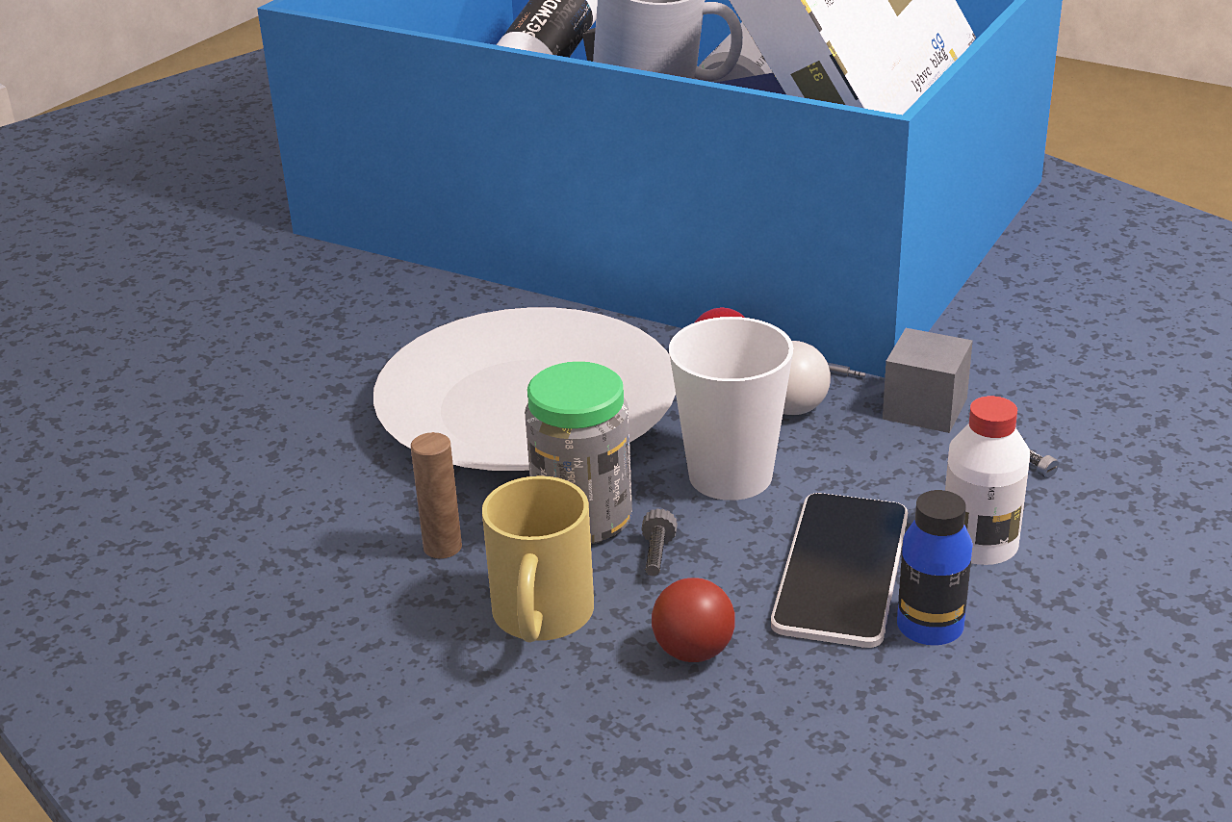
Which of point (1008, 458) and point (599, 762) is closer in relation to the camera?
point (599, 762)

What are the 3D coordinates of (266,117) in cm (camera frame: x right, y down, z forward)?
(-38.2, -32.0, 179.4)

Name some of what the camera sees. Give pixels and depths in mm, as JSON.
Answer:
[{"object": "cup", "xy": [731, 409], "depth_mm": 1124}, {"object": "jar", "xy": [583, 439], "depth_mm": 1085}]

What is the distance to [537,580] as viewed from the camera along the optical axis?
103.2 centimetres

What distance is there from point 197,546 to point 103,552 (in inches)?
2.59

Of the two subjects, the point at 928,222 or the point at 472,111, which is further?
the point at 472,111

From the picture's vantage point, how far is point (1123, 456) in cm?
120.6

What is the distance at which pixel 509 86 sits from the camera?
134.5 cm

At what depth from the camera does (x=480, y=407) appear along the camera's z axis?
1285mm

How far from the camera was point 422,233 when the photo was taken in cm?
147.5

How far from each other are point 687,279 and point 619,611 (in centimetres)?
36.9

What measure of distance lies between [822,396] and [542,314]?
0.849 ft

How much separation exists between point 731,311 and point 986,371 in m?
0.209

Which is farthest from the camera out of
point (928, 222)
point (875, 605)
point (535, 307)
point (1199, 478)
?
point (535, 307)

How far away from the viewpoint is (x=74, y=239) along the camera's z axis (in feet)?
5.131

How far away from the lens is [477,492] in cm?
119.7

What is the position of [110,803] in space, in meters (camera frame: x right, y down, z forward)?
(-0.293, 0.227, 0.953)

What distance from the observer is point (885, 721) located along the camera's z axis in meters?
0.987
